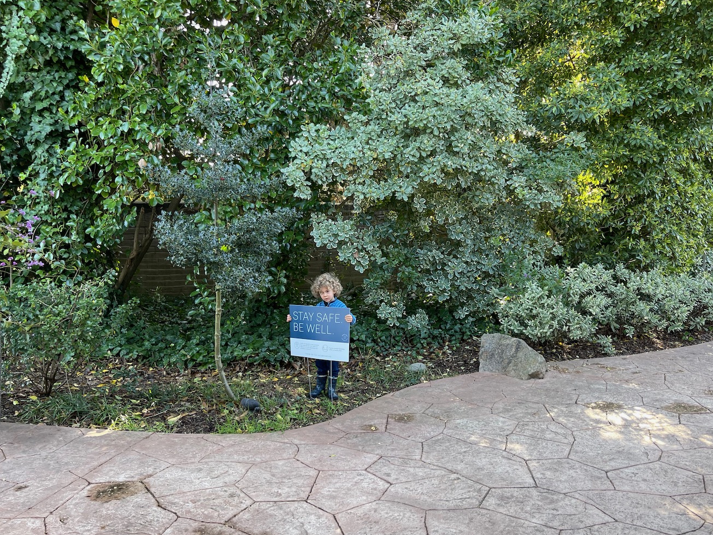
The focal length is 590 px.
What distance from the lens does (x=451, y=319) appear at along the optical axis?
23.4 ft

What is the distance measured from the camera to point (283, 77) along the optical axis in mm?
6319

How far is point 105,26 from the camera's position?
5.79m

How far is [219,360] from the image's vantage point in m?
4.88

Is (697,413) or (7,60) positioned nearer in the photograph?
(697,413)

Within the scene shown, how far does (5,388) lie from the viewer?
5299 millimetres

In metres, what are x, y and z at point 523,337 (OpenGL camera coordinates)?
(1.88, -0.79, -6.63)

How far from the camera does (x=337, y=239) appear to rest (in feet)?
20.0

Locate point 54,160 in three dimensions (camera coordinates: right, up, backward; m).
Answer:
(-3.05, 1.07, -6.00)

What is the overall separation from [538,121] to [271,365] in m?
4.32

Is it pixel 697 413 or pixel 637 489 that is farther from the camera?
pixel 697 413

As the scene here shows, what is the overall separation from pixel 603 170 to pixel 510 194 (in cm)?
174

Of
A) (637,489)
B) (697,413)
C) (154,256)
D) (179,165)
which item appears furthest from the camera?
(154,256)

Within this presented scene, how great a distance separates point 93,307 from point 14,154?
2450mm

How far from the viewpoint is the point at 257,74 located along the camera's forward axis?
5935 mm

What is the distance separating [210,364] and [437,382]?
2.38 metres

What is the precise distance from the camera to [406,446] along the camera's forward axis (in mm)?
4106

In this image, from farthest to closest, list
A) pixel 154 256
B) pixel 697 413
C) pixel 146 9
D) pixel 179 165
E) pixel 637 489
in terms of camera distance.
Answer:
pixel 154 256 > pixel 179 165 > pixel 146 9 > pixel 697 413 > pixel 637 489

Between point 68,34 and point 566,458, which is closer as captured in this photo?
point 566,458

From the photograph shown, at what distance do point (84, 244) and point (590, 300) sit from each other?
5564 millimetres

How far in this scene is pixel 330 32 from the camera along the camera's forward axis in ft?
22.3

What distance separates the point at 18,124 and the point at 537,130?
228 inches

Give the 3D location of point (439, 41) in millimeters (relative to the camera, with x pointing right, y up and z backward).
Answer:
(837, 2278, -6010)
